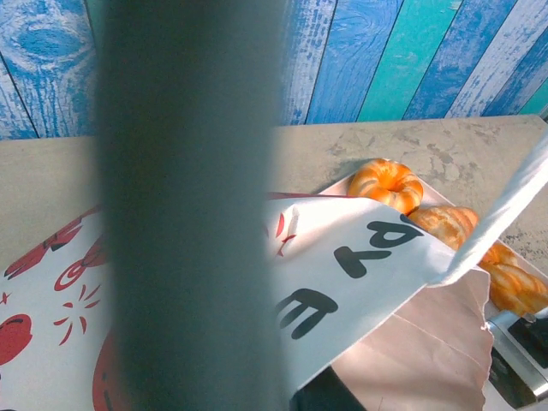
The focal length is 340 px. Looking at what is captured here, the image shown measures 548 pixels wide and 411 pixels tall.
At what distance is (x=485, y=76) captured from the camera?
578 mm

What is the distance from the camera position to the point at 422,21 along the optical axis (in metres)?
0.466

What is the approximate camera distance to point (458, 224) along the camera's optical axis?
0.361 m

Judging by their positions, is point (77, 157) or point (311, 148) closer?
point (77, 157)

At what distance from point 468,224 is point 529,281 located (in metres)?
0.089

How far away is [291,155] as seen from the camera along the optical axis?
1.561 ft

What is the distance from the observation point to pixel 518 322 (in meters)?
0.173

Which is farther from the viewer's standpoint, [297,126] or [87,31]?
[297,126]

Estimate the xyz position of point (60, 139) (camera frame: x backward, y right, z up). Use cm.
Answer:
(-42.2, -27.4, 8.4)

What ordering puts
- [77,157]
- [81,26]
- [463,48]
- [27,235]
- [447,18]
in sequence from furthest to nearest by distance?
1. [463,48]
2. [447,18]
3. [77,157]
4. [81,26]
5. [27,235]

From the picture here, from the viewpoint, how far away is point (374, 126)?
0.555 metres

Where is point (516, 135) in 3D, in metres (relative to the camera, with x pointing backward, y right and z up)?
(-0.613, 0.447, 0.130)

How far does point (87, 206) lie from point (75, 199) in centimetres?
1.8

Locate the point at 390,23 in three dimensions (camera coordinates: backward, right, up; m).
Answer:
(-0.455, 0.157, 0.250)

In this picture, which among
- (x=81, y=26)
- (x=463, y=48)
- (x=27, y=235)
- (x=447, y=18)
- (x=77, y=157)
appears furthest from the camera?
(x=463, y=48)

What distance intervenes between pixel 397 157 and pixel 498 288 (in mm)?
231

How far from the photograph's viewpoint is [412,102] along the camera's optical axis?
57.8 centimetres

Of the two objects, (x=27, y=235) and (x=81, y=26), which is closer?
(x=27, y=235)

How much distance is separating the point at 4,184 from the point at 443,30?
609 millimetres

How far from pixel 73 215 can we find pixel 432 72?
0.557 m

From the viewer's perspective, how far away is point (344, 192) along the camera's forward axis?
1.442 ft

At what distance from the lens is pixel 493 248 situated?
40.2cm

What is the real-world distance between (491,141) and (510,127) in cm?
8.6
